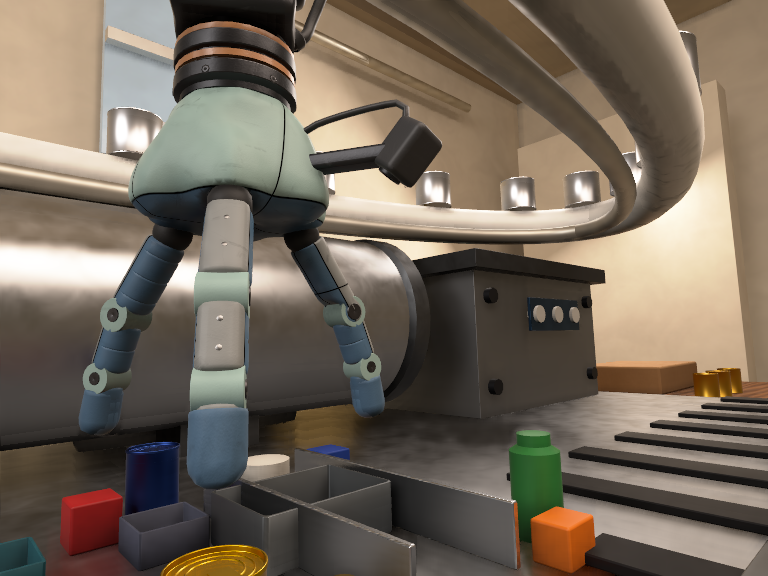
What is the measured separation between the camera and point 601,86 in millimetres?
645

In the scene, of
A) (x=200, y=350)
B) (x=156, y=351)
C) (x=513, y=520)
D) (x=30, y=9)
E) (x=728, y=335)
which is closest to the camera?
(x=200, y=350)

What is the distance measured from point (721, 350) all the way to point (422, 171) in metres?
3.414

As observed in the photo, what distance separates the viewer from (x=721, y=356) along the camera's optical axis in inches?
116.56

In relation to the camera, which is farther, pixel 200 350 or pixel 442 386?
pixel 442 386

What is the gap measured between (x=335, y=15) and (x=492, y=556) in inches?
143.53

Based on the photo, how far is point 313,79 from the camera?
3220 mm

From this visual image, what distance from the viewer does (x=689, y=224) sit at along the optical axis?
3121 millimetres

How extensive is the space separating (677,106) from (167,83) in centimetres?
245.0

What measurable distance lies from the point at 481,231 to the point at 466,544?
109.8cm

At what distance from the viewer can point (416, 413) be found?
4.778 feet

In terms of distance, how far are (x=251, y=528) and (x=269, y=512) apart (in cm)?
4.5

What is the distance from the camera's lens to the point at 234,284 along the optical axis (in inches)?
6.73

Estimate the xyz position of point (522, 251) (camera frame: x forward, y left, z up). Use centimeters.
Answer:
(472.0, -131.3, 34.6)

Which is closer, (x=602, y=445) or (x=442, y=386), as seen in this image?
(x=602, y=445)

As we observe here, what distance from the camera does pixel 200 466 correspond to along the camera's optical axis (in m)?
0.147

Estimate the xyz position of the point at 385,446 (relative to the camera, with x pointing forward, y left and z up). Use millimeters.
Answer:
(1009, -3, -321)

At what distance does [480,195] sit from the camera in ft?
14.266

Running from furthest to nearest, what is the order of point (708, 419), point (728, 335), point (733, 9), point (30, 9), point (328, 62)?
point (733, 9) > point (328, 62) > point (728, 335) > point (30, 9) > point (708, 419)

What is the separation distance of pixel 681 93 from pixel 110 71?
2452 millimetres

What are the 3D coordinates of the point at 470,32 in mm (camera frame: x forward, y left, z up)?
(485, -84, 249)

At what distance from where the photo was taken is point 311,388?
1.081 metres

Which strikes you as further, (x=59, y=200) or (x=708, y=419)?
(x=708, y=419)
